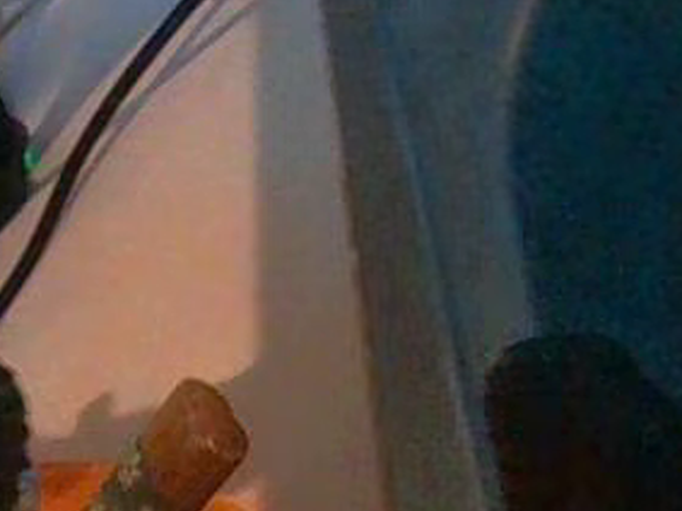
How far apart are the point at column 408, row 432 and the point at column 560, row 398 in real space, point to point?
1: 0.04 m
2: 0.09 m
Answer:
2
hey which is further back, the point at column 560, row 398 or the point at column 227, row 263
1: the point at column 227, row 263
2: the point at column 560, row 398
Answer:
1
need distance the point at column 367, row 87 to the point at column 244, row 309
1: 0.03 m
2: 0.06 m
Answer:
2
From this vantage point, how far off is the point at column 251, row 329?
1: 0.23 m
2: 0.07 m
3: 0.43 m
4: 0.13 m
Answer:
1
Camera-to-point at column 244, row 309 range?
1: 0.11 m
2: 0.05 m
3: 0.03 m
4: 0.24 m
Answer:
4
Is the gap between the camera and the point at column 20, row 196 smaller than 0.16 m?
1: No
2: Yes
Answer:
1
